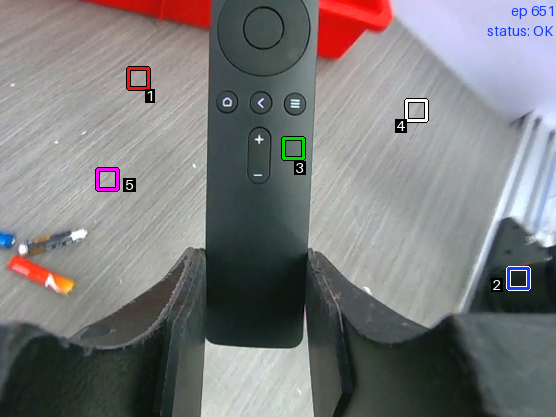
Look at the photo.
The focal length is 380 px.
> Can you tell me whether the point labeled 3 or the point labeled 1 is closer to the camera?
The point labeled 3
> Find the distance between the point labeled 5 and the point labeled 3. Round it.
0.21m
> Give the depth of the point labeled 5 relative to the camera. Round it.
0.29m
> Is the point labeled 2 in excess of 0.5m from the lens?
No
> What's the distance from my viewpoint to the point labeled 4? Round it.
0.47m
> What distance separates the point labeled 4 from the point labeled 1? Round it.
0.32m
